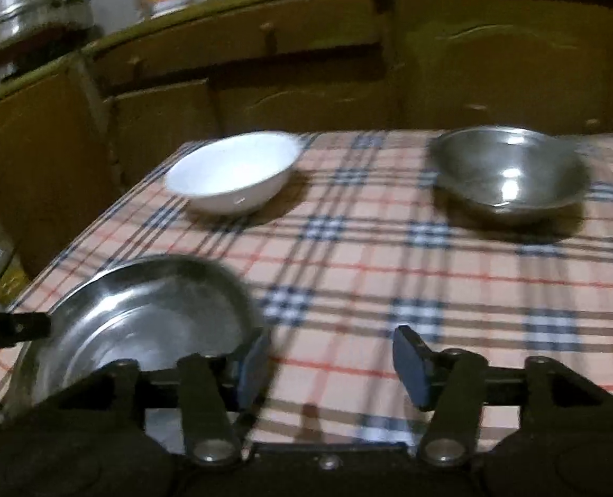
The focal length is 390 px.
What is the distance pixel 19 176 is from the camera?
896 millimetres

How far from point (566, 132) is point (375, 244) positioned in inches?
18.87

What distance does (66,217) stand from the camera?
1.021 m

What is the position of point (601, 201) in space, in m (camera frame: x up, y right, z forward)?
(0.049, 0.311, 0.330)

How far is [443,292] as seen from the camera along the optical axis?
11.12 inches

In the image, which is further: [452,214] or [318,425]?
[452,214]

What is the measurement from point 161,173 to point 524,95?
23.52 inches

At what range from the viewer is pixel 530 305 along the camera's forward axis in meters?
0.252

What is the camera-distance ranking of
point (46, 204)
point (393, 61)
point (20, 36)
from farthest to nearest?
point (46, 204)
point (20, 36)
point (393, 61)

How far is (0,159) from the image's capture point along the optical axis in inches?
33.39

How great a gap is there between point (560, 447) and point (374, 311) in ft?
0.769

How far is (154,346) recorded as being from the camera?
28.1 centimetres

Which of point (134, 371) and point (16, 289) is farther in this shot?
point (16, 289)

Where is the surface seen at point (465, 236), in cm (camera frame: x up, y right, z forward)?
(1.0, 14.0, 32.9)

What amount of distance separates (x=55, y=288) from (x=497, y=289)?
16.79 inches

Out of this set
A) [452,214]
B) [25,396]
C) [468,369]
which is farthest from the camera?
[452,214]

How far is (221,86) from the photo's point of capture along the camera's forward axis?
76.6cm

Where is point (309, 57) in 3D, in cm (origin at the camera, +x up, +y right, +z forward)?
(35.0, 0.1, 66.5)

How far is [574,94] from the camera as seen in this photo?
50.9 cm

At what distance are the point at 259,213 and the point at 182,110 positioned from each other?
0.541m

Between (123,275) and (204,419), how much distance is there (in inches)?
11.64

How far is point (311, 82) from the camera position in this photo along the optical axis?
69.4 centimetres

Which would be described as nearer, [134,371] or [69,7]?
[134,371]
